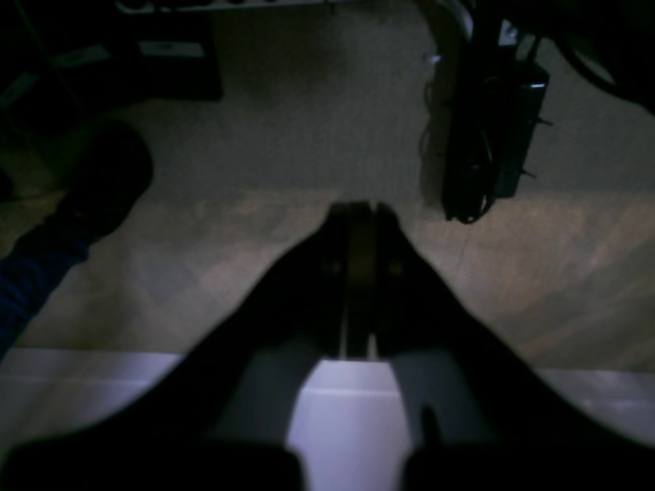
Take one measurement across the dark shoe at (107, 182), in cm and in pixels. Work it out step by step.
Actual size ≈ 16.8 cm
Edges: (80, 225), (138, 135)
Size in pixels = √((138 − 80)² + (225 − 135)²) = 107 px
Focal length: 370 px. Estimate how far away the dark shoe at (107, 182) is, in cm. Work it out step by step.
Depth = focal length × actual size / size in pixels = 370 × 16.8 / 107 = 58.1 cm
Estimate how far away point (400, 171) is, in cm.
61.8
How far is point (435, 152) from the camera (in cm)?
59.2
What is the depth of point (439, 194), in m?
0.644
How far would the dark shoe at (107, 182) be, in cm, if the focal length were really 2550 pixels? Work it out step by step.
Depth = focal length × actual size / size in pixels = 2550 × 16.8 / 107 = 400.4 cm
